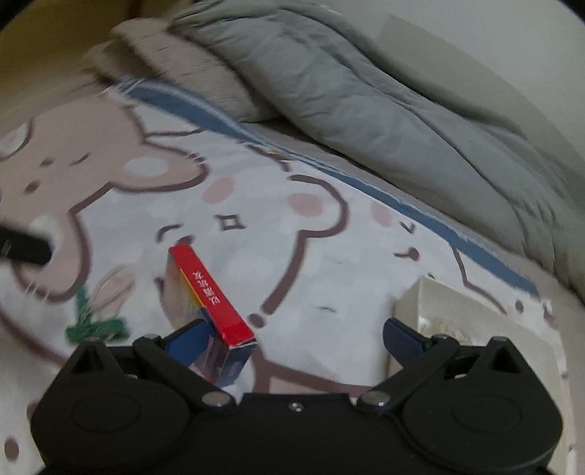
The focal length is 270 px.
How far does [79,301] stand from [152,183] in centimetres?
17.6

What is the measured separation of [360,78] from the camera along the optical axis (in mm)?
536

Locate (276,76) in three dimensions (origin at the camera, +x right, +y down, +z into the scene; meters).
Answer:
(-0.042, -0.339, 0.440)

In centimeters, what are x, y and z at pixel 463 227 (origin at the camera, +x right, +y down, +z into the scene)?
(34.4, -5.5, 49.5)

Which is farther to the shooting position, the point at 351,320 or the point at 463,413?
the point at 351,320

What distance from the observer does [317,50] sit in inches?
19.11

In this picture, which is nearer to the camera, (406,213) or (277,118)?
(406,213)

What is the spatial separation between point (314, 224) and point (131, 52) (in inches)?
24.01

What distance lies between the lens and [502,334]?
258mm

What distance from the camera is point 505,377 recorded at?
5.2 centimetres

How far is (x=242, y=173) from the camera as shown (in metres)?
0.339

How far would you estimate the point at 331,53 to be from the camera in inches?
20.33

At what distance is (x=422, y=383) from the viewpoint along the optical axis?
61mm

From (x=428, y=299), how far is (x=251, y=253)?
18.8 cm

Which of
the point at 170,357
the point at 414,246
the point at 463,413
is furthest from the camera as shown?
the point at 414,246

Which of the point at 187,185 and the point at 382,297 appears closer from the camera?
the point at 382,297

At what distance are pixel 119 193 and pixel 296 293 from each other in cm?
24.0

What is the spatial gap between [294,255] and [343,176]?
0.212 m

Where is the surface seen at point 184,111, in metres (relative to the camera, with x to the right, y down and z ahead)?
(-0.199, -0.249, 0.399)

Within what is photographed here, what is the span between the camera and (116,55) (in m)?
0.410

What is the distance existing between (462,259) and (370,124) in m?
0.312

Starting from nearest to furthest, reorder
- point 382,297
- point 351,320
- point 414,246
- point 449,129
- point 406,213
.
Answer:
point 351,320 < point 382,297 < point 414,246 < point 406,213 < point 449,129

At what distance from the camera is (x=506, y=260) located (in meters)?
0.463
